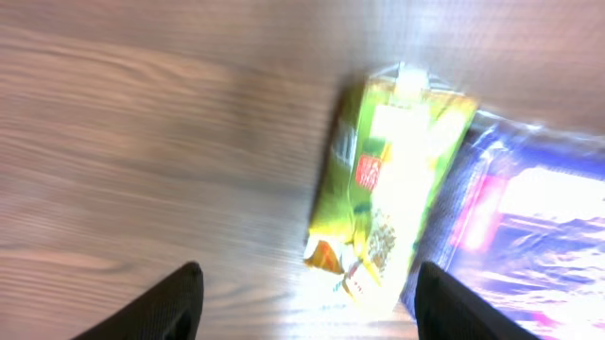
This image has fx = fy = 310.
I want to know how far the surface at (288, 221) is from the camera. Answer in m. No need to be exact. Maybe 0.21 m.
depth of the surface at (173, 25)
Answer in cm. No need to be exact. I'd estimate 17 cm.
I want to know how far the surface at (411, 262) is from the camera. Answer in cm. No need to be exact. Somewhere near 16 cm.
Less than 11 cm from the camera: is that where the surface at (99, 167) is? no
